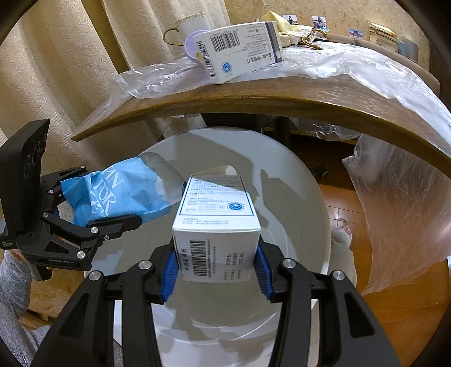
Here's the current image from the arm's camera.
Operator: What's the range from the camera to the bag? Tell me briefly.
Robot: The distance from the camera to the bag is 13.8 centimeters.
Operator: For a 10 centimeters opening, is the white medicine box narrow enough? Yes or no?
Robot: Yes
Operator: Depth reading at the white medicine box? Tell me briefly.
Robot: The depth of the white medicine box is 9.0 centimeters.
